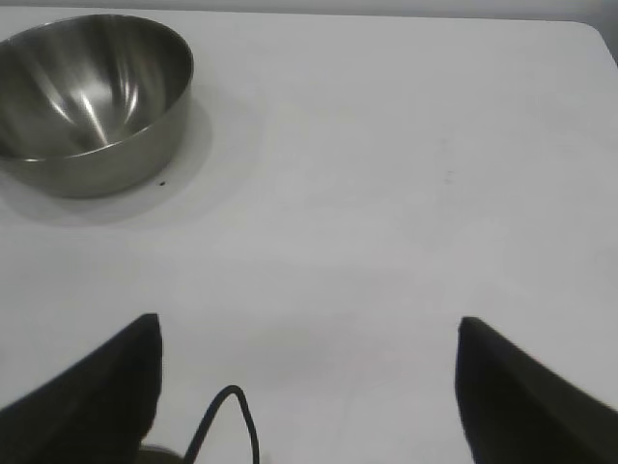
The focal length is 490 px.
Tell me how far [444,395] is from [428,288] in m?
0.077

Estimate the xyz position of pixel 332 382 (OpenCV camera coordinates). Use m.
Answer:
(0.013, 0.103, 0.317)

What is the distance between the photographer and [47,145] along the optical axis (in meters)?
0.443

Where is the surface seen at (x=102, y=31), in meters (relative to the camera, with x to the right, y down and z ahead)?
(-0.190, -0.172, 0.454)

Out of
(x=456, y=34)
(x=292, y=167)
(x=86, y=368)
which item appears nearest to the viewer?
(x=86, y=368)

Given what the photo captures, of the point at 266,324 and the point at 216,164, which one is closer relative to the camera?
the point at 266,324

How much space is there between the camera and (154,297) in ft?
1.169

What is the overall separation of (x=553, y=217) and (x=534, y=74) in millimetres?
202

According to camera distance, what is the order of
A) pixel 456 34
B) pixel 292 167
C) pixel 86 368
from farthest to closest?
pixel 456 34 > pixel 292 167 > pixel 86 368

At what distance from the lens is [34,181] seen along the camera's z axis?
36.7 cm

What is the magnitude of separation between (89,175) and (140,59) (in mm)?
150

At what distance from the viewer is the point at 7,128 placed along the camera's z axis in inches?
16.47

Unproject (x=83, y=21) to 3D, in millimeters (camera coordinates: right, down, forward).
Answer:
(-205, -179, 448)

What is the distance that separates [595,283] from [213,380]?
27.6cm

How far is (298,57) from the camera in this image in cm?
55.2

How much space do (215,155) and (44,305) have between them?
7.29 inches

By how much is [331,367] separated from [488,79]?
0.359 m

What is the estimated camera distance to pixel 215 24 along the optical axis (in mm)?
594

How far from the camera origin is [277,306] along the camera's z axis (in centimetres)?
35.1

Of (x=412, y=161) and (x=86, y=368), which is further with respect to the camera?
(x=412, y=161)

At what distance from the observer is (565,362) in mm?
323

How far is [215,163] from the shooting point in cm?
44.4

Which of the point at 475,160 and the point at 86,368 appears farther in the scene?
the point at 475,160
